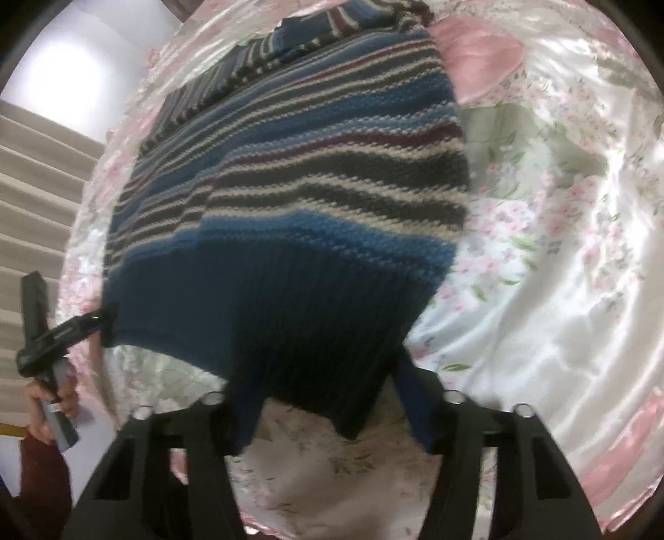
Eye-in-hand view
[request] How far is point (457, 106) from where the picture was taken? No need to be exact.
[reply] 10 centimetres.
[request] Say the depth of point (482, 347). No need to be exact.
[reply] 8 centimetres.
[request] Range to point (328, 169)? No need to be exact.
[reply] 13 centimetres.
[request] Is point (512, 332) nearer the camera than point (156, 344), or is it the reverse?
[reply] Point (512, 332).
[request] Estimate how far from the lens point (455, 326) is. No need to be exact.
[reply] 9 centimetres.
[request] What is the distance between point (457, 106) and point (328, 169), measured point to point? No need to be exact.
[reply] 8 centimetres.
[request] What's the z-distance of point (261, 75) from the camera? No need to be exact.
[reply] 23 centimetres.
